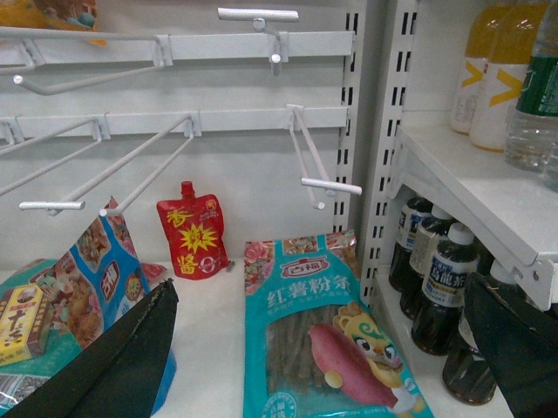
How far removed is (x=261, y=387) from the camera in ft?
1.317

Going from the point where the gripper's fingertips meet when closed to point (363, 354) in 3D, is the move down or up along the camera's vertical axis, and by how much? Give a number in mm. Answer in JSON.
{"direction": "down", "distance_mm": 140}

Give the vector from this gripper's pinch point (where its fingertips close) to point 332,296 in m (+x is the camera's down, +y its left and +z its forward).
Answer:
(0.087, -0.055, 0.390)

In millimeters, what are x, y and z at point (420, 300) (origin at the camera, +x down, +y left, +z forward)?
(124, -199, 522)

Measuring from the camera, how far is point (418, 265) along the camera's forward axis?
53.9cm

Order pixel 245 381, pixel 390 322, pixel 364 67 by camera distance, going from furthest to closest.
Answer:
pixel 390 322
pixel 364 67
pixel 245 381

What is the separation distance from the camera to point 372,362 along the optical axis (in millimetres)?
406

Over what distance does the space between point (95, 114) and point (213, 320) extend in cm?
34.2

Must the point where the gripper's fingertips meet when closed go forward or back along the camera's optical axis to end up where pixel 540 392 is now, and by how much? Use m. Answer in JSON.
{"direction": "back", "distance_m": 0.024}

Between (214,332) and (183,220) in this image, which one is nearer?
(214,332)

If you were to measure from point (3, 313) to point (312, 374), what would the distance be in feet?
1.342

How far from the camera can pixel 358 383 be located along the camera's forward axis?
0.381 meters

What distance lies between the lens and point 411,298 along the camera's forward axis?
0.569 m

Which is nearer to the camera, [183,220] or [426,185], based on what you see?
[426,185]

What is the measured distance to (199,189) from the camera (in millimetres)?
579

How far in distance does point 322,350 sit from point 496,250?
0.730ft

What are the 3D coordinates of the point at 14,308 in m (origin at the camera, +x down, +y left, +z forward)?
(0.122, 0.365, 0.466)

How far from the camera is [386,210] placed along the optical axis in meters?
0.624

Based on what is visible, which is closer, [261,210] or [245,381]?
[245,381]

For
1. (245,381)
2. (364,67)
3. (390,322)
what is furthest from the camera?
(390,322)

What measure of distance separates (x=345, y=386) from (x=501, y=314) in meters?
0.334

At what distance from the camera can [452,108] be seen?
539 millimetres

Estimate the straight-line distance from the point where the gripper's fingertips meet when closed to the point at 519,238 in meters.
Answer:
0.241

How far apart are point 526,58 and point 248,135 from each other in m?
0.363

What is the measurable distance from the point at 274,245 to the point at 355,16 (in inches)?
15.03

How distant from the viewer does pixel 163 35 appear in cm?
43.7

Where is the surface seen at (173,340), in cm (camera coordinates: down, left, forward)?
(17.2, 15.9, 49.0)
